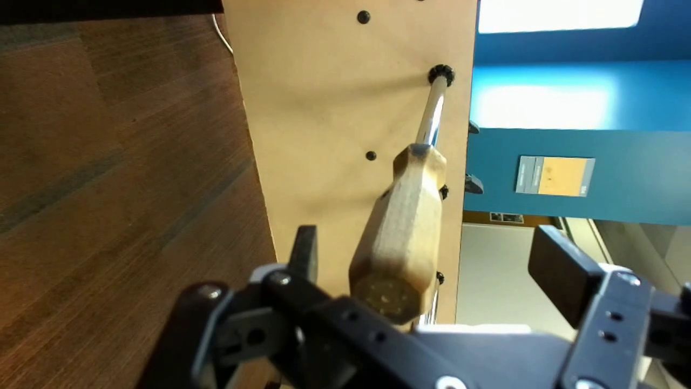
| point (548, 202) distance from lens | 90.5 inches |
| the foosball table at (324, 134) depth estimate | 21.0 inches |
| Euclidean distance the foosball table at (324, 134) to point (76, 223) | 31.2 inches |
